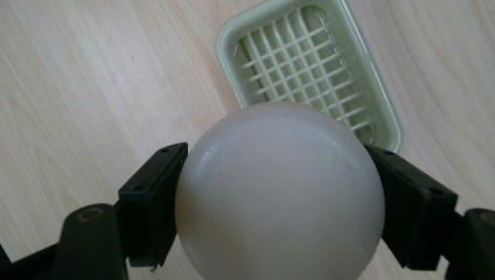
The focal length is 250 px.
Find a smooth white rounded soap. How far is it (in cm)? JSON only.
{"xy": [280, 201], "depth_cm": 7.2}
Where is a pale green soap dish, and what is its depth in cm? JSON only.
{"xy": [294, 56], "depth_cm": 16.9}
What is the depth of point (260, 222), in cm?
7.2
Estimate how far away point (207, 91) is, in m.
0.190
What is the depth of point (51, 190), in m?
0.202
